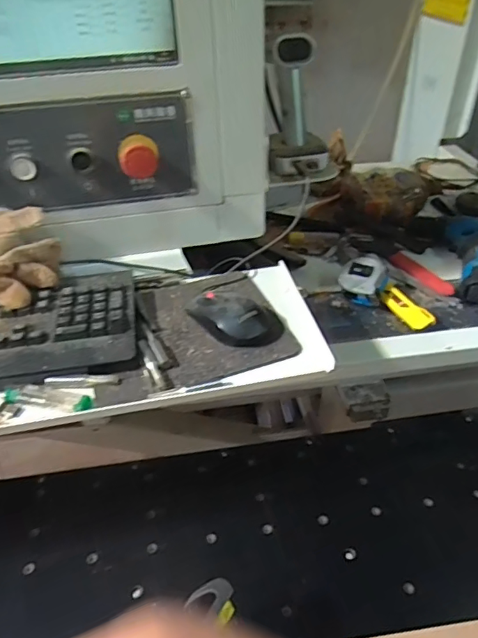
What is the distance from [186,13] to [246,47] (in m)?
0.072

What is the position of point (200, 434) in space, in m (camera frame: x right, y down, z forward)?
(-0.092, 0.275, 1.210)

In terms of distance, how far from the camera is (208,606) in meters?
0.453

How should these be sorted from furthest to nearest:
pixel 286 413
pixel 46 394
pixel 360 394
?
1. pixel 286 413
2. pixel 360 394
3. pixel 46 394

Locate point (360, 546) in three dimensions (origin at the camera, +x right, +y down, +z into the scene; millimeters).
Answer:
(146, 274, 610)

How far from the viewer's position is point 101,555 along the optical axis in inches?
23.73

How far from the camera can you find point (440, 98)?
128.2 cm

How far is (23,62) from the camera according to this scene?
532mm

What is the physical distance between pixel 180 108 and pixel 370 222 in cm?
49.7

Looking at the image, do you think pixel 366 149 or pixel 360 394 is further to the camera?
pixel 366 149

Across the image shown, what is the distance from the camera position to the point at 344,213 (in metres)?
0.970

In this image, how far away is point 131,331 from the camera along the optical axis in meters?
0.543

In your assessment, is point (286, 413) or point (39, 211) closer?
point (39, 211)

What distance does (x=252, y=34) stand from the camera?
21.47 inches

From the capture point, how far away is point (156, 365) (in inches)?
20.53

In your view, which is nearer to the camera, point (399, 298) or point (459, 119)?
point (399, 298)

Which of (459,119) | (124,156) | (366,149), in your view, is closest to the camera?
(124,156)

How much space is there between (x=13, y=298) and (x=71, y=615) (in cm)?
35.1

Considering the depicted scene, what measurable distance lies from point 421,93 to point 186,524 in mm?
1250

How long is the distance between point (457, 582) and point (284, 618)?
20.8cm

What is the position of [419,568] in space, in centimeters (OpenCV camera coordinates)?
(21.0, 29.1, 59.1)

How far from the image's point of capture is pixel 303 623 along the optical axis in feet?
1.774

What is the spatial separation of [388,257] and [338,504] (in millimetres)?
425
